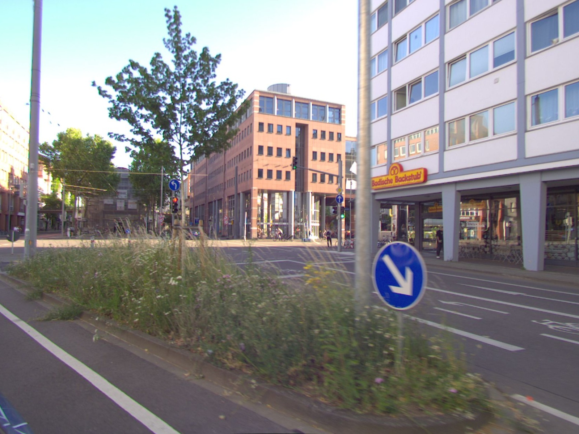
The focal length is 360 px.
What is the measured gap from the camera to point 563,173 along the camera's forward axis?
13402mm

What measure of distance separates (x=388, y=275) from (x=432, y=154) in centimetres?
882

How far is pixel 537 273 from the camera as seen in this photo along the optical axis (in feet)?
41.3

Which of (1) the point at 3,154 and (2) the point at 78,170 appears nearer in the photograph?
(2) the point at 78,170

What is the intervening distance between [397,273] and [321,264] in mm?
3760

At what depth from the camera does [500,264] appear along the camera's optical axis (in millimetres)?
15509

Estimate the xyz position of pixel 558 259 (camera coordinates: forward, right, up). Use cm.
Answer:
(1611, 1166, -178)

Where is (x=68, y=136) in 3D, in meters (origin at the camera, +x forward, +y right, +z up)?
(52.29, -32.71, 11.53)

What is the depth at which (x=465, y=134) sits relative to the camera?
16789mm

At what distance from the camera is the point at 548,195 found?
14.4 meters

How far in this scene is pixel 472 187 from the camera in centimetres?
1736

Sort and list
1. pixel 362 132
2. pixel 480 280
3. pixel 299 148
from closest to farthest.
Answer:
1. pixel 362 132
2. pixel 480 280
3. pixel 299 148

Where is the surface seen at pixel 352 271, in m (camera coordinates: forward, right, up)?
(13.20, 2.27, -1.91)

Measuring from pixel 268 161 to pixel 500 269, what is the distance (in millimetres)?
39062

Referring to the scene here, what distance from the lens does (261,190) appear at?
4960 centimetres

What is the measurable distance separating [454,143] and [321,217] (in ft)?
141

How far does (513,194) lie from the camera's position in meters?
20.1

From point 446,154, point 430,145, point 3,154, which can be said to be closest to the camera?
point 446,154

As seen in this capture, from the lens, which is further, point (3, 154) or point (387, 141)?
point (3, 154)

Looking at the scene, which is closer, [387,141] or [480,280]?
[480,280]

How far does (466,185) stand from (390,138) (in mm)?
5694

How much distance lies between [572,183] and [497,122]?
4.09 meters

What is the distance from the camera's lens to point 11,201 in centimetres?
6940
